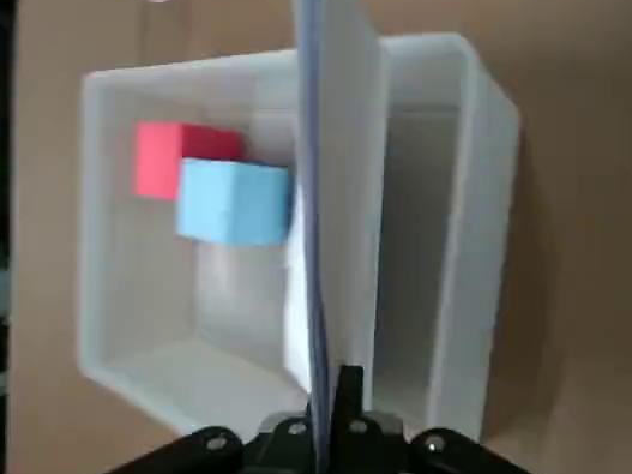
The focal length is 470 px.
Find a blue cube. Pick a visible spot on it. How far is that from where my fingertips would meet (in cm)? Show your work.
Where the fingertips would meet: at (342, 390), depth ≈ 15.6 cm
Blue cube: at (233, 203), depth ≈ 33.4 cm
Forward = object depth - fingertip depth = 33.4 - 15.6 = 17.8 cm
Right of the fingertips ≈ -8.7 cm
Down from the fingertips ≈ -7.7 cm
Total distance = √(forward² + right² + down²) = √(17.8² + (-8.7)² + (-7.7)²) = 21.3 cm
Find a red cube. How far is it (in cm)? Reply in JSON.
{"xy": [163, 143], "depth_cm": 37.4}
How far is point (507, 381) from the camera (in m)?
0.289
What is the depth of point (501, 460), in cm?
9.7
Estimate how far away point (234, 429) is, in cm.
30.9
